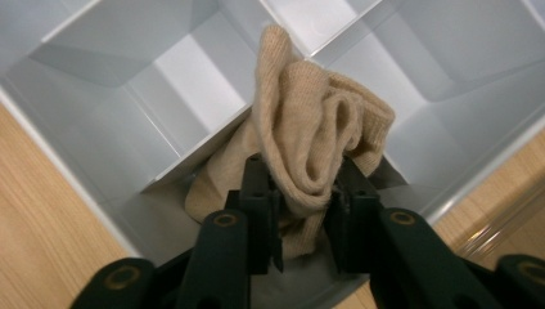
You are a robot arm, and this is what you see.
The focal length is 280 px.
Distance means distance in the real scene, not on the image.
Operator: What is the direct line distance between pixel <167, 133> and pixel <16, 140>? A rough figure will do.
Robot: About 8 centimeters.
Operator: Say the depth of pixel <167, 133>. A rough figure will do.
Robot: About 15 centimeters.
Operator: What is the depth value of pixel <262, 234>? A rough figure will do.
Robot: About 7 centimeters.
